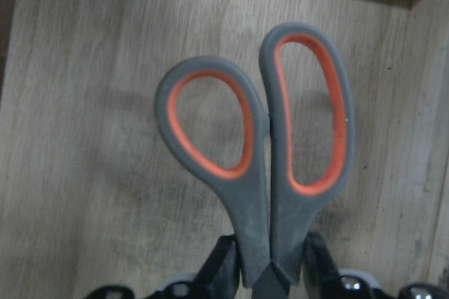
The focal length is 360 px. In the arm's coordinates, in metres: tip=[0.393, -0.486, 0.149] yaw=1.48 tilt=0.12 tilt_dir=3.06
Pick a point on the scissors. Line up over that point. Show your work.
Scissors: pixel (270, 242)
Going straight down, the gripper lands at: (266, 255)
Offset right in the picture: about 0.001 m
Offset up in the picture: about 0.011 m
Picture right, in the arm's axes = (cos(yaw), sin(yaw)) = (cos(1.48), sin(1.48)) = (0.091, 0.996)
Picture up, in the arm's axes = (-sin(yaw), cos(yaw)) = (-0.996, 0.091)
Move = offset right * picture right + offset up * picture up = 0.001 * (0.091, 0.996) + 0.011 * (-0.996, 0.091) = (-0.011, 0.002) m
New position = tip + move = (0.393, -0.486) + (-0.011, 0.002) = (0.382, -0.484) m
Distance to move = sqrt((-0.011)^2 + 0.002^2) = 0.011 m
Lined up already (within 0.02 m)? 0.011 < 0.02, so yes
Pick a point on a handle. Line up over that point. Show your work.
Handle: pixel (296, 201)
Going straight down, the gripper lands at: (266, 255)
Offset right in the picture: about 0.011 m
Offset up in the picture: about 0.027 m
Picture right, in the arm's axes = (cos(yaw), sin(yaw)) = (cos(1.48), sin(1.48)) = (0.091, 0.996)
Picture up, in the arm's axes = (-sin(yaw), cos(yaw)) = (-0.996, 0.091)
Move = offset right * picture right + offset up * picture up = 0.011 * (0.091, 0.996) + 0.027 * (-0.996, 0.091) = (-0.026, 0.013) m
New position = tip + move = (0.393, -0.486) + (-0.026, 0.013) = (0.367, -0.473) m
Distance to move = sqrt((-0.026)^2 + 0.013^2) = 0.029 m
Lined up already (within 0.02 m)? 0.029 >= 0.02, so no
